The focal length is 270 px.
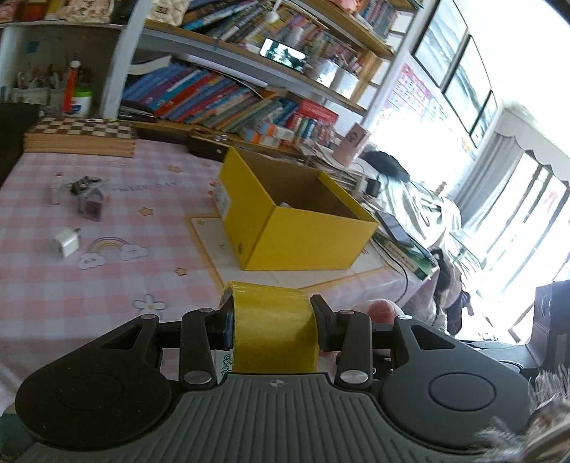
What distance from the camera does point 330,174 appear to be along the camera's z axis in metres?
0.90

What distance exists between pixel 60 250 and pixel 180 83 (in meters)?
0.64

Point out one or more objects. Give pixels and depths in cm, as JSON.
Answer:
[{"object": "tabletop", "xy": [71, 285], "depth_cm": 24.2}, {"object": "cream mat", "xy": [221, 246], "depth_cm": 42.7}]

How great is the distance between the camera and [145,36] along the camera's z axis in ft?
2.09

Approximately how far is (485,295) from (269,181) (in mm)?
4270

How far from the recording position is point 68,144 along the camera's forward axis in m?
0.43

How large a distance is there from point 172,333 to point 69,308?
23.1 centimetres

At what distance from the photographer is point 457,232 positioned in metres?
2.17

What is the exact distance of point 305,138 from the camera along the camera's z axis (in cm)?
102.6

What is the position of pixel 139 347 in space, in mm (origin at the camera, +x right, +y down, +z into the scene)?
(-42, 34, 70)

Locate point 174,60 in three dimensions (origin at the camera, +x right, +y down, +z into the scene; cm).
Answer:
(-30.1, -52.7, 62.3)

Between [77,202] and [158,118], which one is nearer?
[77,202]

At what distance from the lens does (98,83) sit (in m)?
0.64

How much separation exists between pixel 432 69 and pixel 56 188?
6.856 ft

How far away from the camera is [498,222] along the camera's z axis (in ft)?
9.58

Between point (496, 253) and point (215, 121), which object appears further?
point (496, 253)

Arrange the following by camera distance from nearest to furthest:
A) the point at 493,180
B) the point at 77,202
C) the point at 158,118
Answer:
the point at 77,202 → the point at 158,118 → the point at 493,180

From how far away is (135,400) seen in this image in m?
0.05
